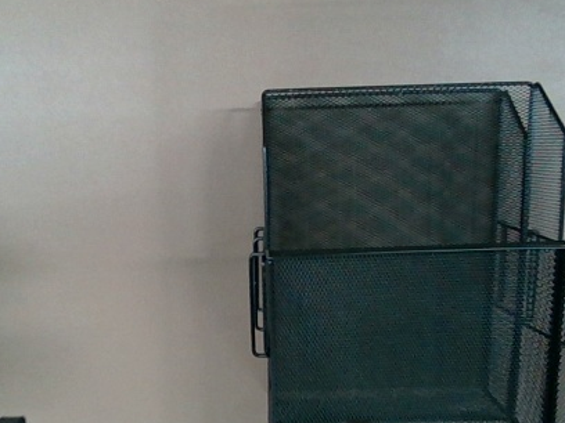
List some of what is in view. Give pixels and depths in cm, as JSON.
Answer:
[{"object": "basket", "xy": [409, 306], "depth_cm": 58.6}]

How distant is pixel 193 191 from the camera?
22.06 inches

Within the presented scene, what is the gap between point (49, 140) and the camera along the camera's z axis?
1.780ft

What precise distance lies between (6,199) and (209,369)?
0.948ft

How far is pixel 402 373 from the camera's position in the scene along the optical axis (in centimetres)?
59.4

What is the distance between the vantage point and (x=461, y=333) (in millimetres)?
593

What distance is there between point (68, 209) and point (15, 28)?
7.55 inches

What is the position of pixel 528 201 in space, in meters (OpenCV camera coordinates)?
(0.223, -0.009, 0.515)

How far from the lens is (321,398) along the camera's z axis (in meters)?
0.591

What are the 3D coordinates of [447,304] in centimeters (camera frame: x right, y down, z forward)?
(17.5, 10.1, 58.9)

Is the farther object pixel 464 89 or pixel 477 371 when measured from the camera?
pixel 477 371

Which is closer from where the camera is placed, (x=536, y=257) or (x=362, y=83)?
(x=536, y=257)

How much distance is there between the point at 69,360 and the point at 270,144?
326 mm

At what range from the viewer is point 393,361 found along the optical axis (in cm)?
59.2

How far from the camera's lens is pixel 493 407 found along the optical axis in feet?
1.900

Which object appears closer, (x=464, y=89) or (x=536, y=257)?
(x=536, y=257)

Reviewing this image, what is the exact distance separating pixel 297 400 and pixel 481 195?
0.965ft

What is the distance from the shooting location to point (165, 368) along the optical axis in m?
0.581
